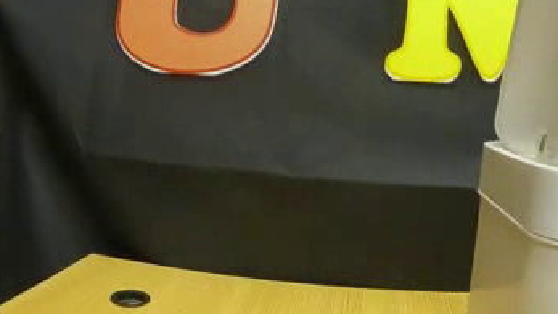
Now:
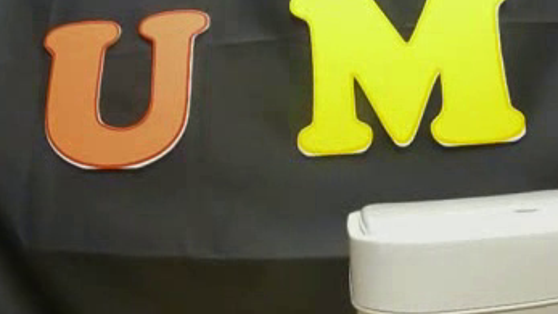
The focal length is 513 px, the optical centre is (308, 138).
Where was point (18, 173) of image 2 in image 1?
[81, 73]
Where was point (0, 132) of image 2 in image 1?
[65, 31]
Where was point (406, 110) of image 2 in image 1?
[497, 45]
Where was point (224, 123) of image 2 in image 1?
[310, 37]
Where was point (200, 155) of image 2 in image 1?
[282, 68]
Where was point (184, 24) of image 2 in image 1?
out of view
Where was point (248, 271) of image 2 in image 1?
[321, 192]
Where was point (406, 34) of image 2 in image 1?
out of view
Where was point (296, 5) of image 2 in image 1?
out of view
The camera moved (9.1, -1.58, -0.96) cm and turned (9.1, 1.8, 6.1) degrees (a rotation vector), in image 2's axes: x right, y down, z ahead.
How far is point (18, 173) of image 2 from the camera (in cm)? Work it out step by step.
In image 1: (81, 73)
Lens distortion: too large to triangulate
Depth by eye: about 71.0 cm
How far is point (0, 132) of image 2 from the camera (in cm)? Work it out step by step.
In image 1: (65, 31)
Lens distortion: too large to triangulate
Depth by eye: about 71.1 cm
